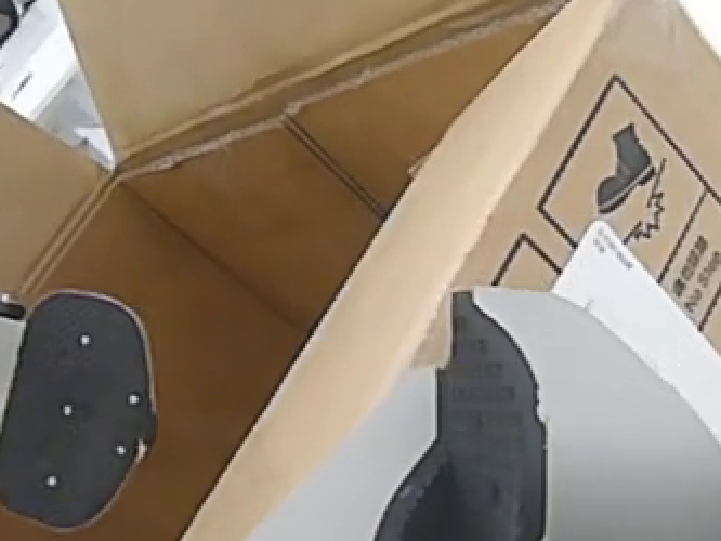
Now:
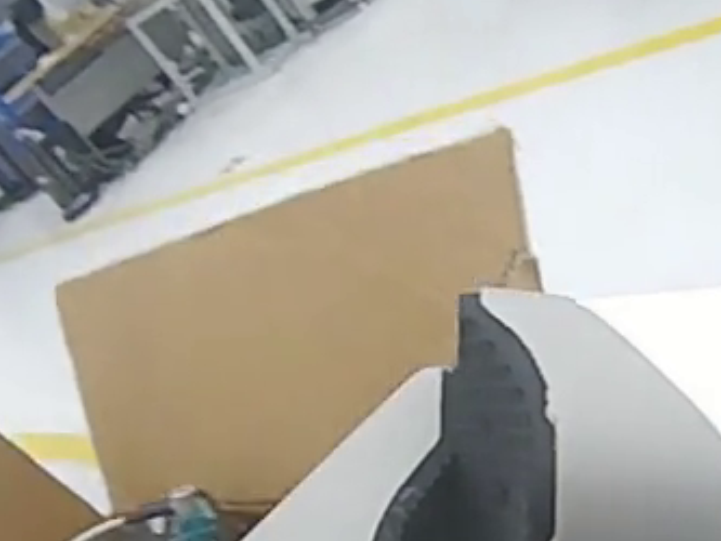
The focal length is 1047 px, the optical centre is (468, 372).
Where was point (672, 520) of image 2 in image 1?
moved
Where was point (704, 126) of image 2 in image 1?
out of view
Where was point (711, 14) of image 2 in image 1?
out of view
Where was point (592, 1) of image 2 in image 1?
out of view
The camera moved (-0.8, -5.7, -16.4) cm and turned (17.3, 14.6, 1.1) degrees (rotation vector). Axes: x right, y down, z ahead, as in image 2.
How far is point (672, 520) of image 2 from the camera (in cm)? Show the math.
In image 1: it moved, so can't triangulate
Depth by eye ≈ 9.8 cm
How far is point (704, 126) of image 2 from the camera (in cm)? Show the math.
In image 1: out of view, so can't triangulate
Depth by eye ≈ 224.0 cm
